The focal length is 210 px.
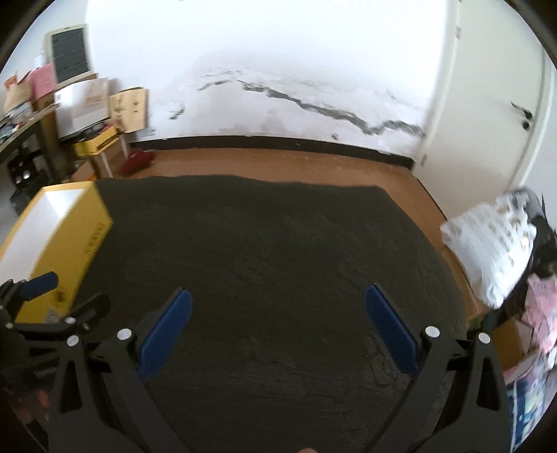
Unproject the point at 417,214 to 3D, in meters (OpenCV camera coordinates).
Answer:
(0.908, -0.091, 1.197)

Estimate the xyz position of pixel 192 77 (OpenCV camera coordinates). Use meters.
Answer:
(-0.628, -1.078, 1.152)

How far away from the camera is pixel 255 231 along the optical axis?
371 mm

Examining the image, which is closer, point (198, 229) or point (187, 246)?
point (187, 246)

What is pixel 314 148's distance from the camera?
5.180 feet

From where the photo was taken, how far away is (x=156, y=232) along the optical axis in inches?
13.73

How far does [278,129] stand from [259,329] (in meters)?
1.508

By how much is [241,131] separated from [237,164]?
304 mm

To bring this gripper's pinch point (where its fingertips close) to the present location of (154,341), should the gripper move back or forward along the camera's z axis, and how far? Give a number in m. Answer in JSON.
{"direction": "back", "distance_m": 0.065}

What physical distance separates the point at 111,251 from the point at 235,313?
0.882 ft

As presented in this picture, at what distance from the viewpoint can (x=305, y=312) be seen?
0.274 meters

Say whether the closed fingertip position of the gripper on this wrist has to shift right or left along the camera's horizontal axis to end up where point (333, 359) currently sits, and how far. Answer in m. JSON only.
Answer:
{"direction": "right", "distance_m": 0.066}

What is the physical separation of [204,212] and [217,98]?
4.311 ft

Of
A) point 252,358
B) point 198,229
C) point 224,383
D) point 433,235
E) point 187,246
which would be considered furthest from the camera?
point 433,235

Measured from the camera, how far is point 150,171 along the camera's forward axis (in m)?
1.313

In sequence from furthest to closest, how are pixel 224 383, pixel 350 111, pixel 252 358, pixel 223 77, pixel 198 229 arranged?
pixel 350 111, pixel 223 77, pixel 198 229, pixel 252 358, pixel 224 383

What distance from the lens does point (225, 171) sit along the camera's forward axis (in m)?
1.335

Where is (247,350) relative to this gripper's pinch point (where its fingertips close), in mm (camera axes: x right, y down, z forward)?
(-41, 113, 102)

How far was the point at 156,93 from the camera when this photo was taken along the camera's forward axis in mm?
1189

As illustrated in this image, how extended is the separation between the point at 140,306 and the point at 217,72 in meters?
1.517

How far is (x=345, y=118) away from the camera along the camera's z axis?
4.602 ft

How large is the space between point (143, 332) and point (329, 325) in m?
0.248

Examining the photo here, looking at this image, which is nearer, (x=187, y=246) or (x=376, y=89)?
(x=187, y=246)

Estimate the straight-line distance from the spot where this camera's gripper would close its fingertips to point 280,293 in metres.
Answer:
0.172

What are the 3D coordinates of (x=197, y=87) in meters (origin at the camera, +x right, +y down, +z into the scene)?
(-0.599, -1.015, 1.214)

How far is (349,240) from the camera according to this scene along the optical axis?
373 millimetres
